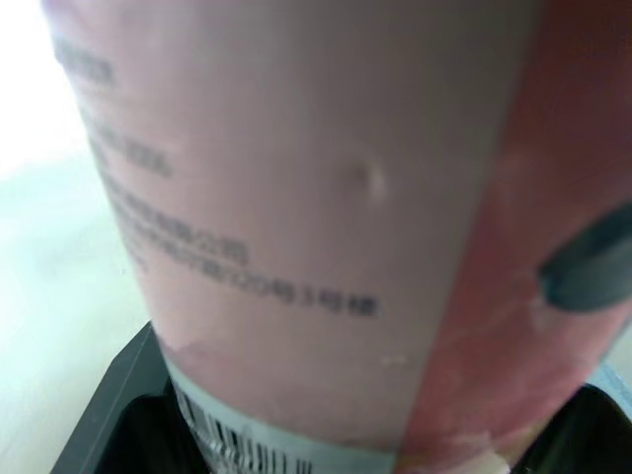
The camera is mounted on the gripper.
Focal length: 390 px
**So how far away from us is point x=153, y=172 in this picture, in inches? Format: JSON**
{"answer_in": 2.0}

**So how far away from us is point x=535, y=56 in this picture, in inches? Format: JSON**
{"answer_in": 1.6}

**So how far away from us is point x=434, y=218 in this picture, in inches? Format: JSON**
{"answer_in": 1.8}

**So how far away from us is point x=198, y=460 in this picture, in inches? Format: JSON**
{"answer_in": 2.7}

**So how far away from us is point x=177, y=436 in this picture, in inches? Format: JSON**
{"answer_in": 2.6}

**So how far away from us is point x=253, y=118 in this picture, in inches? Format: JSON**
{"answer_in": 1.7}

